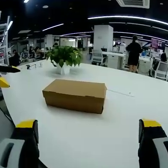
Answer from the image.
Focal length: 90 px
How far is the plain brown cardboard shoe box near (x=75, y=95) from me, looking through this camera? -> Approximately 1.2 feet.
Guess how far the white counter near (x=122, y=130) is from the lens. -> Approximately 1.0 feet.
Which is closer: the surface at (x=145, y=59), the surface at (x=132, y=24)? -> The surface at (x=145, y=59).
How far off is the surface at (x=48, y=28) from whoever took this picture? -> Approximately 15.7 feet.
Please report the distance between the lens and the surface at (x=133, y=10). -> Approximately 7.2 feet.
